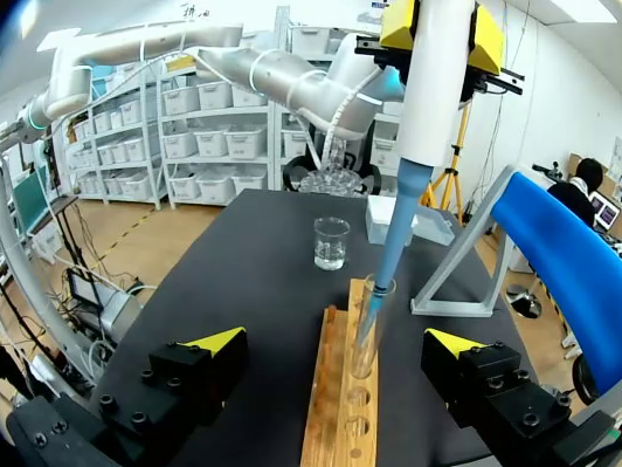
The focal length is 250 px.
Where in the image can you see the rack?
(338,417)

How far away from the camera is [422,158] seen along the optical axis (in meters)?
0.094

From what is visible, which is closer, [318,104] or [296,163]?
[318,104]

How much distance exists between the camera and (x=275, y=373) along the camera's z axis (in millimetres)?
287

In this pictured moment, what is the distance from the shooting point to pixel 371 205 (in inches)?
22.28

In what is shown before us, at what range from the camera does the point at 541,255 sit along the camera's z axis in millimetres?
153

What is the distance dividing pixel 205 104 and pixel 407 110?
84.75 inches

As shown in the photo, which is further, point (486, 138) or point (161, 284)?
point (486, 138)

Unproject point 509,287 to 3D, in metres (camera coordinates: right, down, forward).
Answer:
(1.543, 0.410, 1.441)

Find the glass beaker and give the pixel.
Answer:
(332, 241)

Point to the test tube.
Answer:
(366,324)

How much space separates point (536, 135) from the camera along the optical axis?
65.17 inches

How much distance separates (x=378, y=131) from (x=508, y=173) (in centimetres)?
178.7

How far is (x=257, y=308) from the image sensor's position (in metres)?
0.385

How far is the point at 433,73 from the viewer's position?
76mm

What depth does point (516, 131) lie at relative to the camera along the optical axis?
67.84 inches

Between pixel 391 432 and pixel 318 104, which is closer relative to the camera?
pixel 391 432

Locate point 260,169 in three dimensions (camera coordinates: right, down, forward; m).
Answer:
(-0.464, -0.579, 2.147)

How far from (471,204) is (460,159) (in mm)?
529

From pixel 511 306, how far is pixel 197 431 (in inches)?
75.72
